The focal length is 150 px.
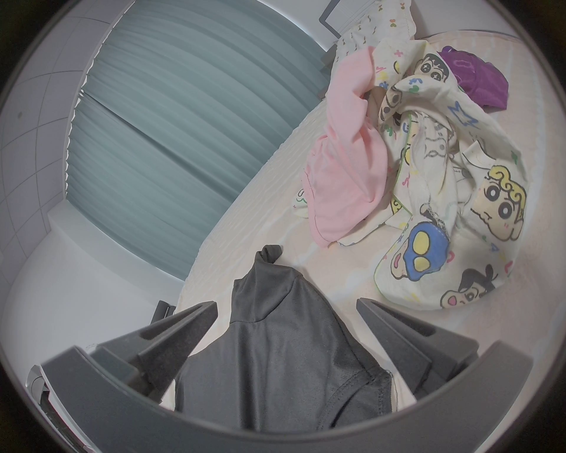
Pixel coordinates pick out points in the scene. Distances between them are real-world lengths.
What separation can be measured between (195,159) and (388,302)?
62.73 inches

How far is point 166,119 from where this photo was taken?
0.970 m

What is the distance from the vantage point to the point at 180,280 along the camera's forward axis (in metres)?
2.128

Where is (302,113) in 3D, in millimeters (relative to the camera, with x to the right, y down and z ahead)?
(175, -990, 1145)

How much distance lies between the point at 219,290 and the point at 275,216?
259 mm

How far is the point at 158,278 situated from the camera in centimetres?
184.1

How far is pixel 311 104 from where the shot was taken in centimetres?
111.2

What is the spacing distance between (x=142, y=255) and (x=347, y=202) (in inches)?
105.12

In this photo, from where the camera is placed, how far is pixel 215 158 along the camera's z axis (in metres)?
1.260

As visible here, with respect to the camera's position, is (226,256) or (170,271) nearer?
(226,256)

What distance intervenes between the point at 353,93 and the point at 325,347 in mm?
220

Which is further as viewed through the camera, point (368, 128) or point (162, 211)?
point (162, 211)

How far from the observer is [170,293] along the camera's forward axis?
1877 millimetres

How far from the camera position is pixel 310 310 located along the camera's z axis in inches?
5.66

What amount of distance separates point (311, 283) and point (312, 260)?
32 millimetres

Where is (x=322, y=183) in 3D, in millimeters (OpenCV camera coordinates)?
(47, -51, 177)

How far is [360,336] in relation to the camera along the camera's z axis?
0.330ft

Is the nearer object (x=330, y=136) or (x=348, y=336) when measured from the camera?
(x=348, y=336)

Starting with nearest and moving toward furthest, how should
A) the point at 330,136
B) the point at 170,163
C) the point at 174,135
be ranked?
the point at 330,136 → the point at 174,135 → the point at 170,163

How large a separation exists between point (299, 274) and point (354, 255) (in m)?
0.068

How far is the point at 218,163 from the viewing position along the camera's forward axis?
1291 millimetres

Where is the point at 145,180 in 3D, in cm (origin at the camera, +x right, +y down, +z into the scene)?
(-144.4, -48.1, 123.1)

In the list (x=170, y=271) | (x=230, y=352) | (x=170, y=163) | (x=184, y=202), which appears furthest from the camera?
(x=170, y=271)
